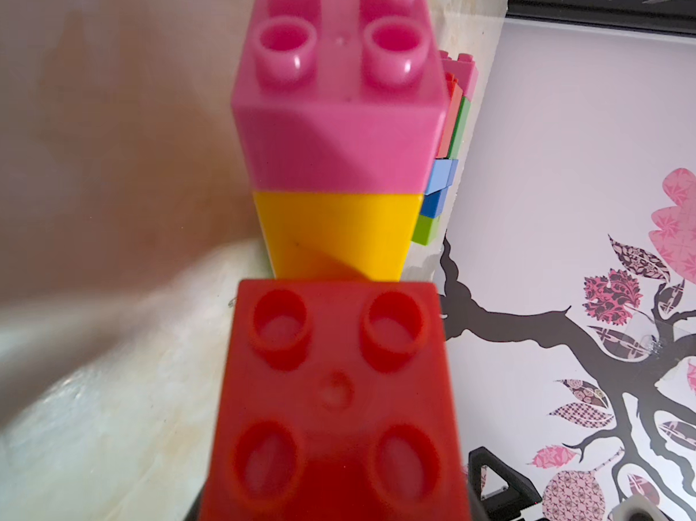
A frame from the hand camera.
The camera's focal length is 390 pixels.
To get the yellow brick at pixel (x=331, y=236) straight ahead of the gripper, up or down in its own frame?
up
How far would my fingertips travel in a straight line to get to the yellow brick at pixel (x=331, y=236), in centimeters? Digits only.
4.8
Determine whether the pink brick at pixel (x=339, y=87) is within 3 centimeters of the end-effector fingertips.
No.
